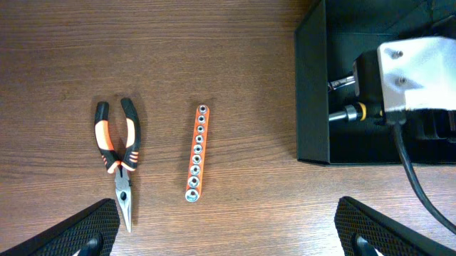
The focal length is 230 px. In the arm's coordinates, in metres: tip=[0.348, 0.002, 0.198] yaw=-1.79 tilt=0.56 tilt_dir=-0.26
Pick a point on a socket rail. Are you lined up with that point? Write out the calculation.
Socket rail: pixel (197, 153)
Going straight down, the gripper lands at: (223, 171)
Offset right in the image ≈ -0.033 m
Offset up in the image ≈ 0.022 m
Image right, in the arm's axes = (cos(yaw), sin(yaw)) = (cos(-1.79), sin(-1.79)) = (-0.217, -0.976)
Image up, in the arm's axes = (-sin(yaw), cos(yaw)) = (0.976, -0.217)
Move = offset right × image right + offset up × image up = -0.033 × (-0.217, -0.976) + 0.022 × (0.976, -0.217) = (0.029, 0.027) m
Goal = tip + move = (0.348, 0.002) + (0.029, 0.027) = (0.377, 0.029) m
Length of the move = √(0.029² + 0.027²) = 0.040 m
Lined up (within 0.02 m)? 0.040 ≥ 0.02, so no
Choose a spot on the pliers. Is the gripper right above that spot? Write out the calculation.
Pliers: pixel (117, 160)
Going straight down, the gripper lands at: (223, 171)
Offset right in the image ≈ -0.131 m
Offset up in the image ≈ 0.013 m
Image right, in the arm's axes = (cos(yaw), sin(yaw)) = (cos(-1.79), sin(-1.79)) = (-0.217, -0.976)
Image up, in the arm's axes = (-sin(yaw), cos(yaw)) = (0.976, -0.217)
Move = offset right × image right + offset up × image up = -0.131 × (-0.217, -0.976) + 0.013 × (0.976, -0.217) = (0.041, 0.125) m
Goal = tip + move = (0.348, 0.002) + (0.041, 0.125) = (0.389, 0.127) m
Length of the move = √(0.041² + 0.125²) = 0.132 m
Lined up (within 0.02 m)? 0.132 ≥ 0.02, so no
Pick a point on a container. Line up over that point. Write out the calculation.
Container: pixel (312, 85)
Going straight down, the gripper lands at: (223, 171)
Offset right in the image ≈ 0.101 m
Offset up in the image ≈ 0.100 m
Image right, in the arm's axes = (cos(yaw), sin(yaw)) = (cos(-1.79), sin(-1.79)) = (-0.217, -0.976)
Image up, in the arm's axes = (-sin(yaw), cos(yaw)) = (0.976, -0.217)
Move = offset right × image right + offset up × image up = 0.101 × (-0.217, -0.976) + 0.100 × (0.976, -0.217) = (0.076, -0.120) m
Goal = tip + move = (0.348, 0.002) + (0.076, -0.120) = (0.424, -0.118) m
Length of the move = √(0.076² + (-0.120)²) = 0.142 m
Lined up to begin with (within 0.02 m)? 0.142 ≥ 0.02, so no
